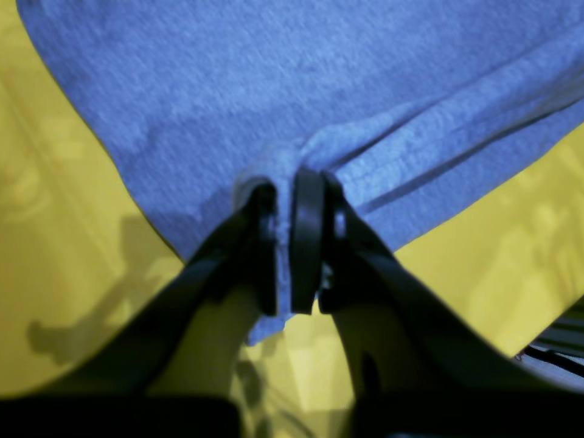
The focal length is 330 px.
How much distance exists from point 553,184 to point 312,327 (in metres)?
0.241

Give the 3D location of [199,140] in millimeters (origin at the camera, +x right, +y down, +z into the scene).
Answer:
(-60, -51, 217)

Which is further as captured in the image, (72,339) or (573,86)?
(573,86)

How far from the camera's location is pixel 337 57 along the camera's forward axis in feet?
0.821

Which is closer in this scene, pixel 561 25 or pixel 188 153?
pixel 188 153

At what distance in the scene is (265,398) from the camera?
0.205m

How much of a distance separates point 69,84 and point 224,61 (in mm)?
100

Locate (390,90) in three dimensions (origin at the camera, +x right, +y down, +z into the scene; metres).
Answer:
(0.076, -0.098, 0.255)

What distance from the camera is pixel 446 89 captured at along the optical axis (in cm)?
26.5

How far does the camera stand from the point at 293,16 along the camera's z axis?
9.81 inches

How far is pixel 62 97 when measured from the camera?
20.7 centimetres

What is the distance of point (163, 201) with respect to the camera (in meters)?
0.205

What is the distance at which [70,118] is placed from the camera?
0.676 ft

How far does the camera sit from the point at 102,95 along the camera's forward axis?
21.1 cm

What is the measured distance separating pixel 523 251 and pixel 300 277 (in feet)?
0.788

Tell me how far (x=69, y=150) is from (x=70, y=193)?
27 mm

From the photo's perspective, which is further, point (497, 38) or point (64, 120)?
point (497, 38)

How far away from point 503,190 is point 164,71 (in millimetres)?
271

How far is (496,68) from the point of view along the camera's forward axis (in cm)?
27.5

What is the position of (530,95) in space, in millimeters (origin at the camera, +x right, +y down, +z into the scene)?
(186, -97, 256)

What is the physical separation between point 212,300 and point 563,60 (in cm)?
32.6
